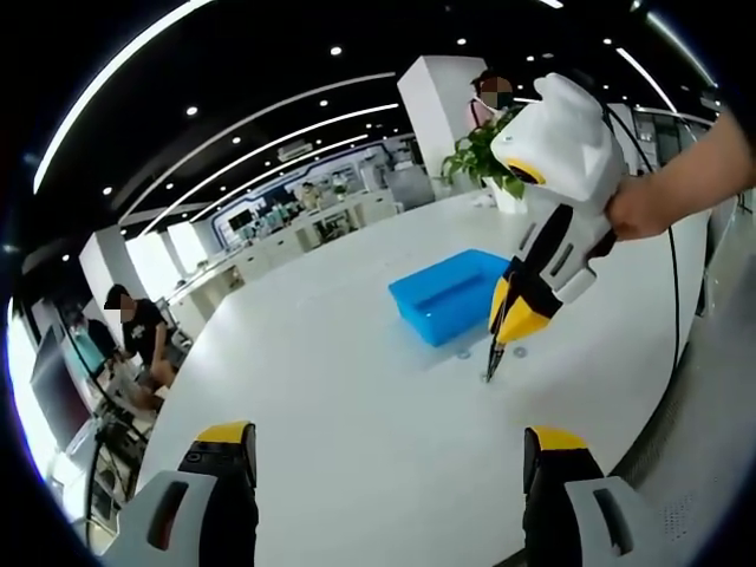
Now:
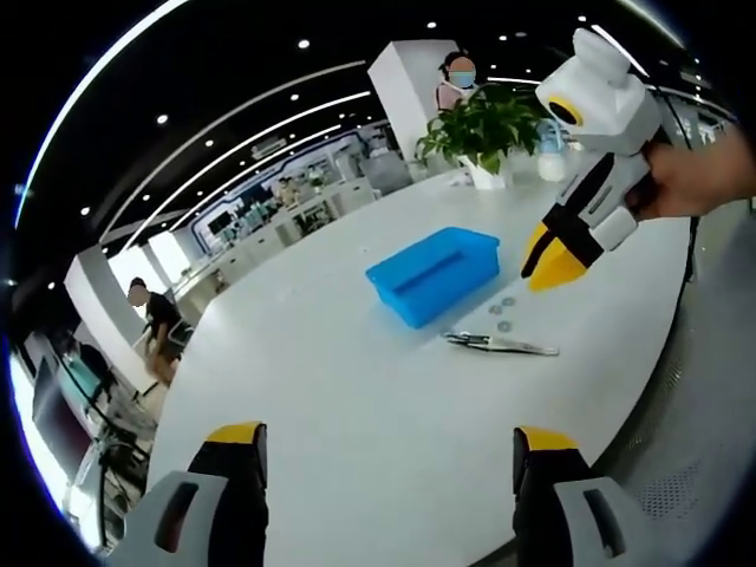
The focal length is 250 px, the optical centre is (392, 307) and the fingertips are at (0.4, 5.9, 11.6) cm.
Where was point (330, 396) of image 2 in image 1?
[342, 405]
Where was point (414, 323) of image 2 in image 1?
[432, 341]
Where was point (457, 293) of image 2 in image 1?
[476, 315]
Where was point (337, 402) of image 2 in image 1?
[349, 411]
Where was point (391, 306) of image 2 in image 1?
[410, 322]
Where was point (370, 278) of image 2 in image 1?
[392, 292]
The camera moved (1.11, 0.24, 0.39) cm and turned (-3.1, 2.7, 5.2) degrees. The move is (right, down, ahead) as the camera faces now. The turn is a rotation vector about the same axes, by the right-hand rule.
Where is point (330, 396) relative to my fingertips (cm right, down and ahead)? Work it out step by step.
Match in image 1: (342, 405)
Lens distortion: small
Without the rotation = (342, 405) rotated by (3.1, -2.7, -5.2) degrees = (339, 395)
Parallax in x = 339 − 330 = 9 px, too small to triangulate
Depth ≈ 27.7 cm
Right of the camera ≈ -7.4 cm
Down from the camera ≈ 10.6 cm
Offset = (right, down, depth) − fingertips = (-7.4, 10.6, 27.7) − (0.4, 5.9, 11.6) = (-7.8, 4.7, 16.1) cm
Would the fingertips close on that exact spot? no
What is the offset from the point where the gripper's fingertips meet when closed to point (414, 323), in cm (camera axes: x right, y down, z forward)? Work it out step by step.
Match in image 1: (432, 341)
Lens distortion: small
Without the rotation = (432, 341) rotated by (3.1, -2.7, -5.2) degrees = (422, 324)
Parallax in x = 422 − 414 = 8 px, too small to triangulate
Depth ≈ 30.4 cm
Right of the camera = (x − centre x) × depth ÷ focal length = (414 − 392) × 30.4 ÷ 250 = 2.7 cm
Down from the camera = (y − centre y) × depth ÷ focal length = (323 − 307) × 30.4 ÷ 250 = 1.9 cm
Offset = (right, down, depth) − fingertips = (2.7, 1.9, 30.4) − (0.4, 5.9, 11.6) = (2.3, -4.0, 18.8) cm
Would the fingertips close on that exact spot? no
